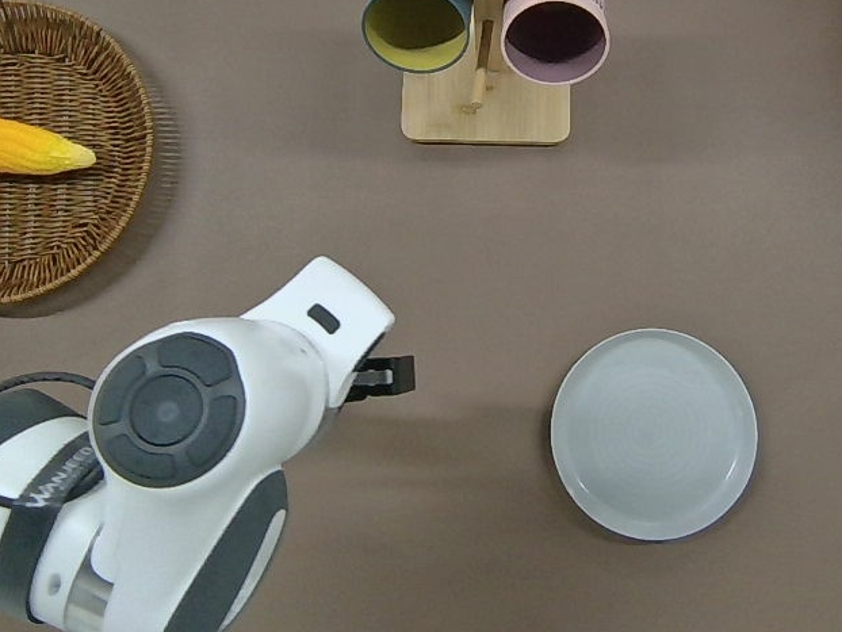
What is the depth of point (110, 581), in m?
0.441
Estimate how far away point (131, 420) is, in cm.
42.0
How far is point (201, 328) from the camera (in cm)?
44.9
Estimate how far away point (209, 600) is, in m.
0.454
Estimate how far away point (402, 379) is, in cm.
68.7
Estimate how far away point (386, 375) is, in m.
0.665
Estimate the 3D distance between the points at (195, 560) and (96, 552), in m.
0.045
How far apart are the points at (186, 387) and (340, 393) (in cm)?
15.5
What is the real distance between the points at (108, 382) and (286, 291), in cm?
15.9
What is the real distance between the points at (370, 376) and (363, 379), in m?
0.005
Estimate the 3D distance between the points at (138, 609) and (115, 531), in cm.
4.2
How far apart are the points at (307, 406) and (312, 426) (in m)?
0.020
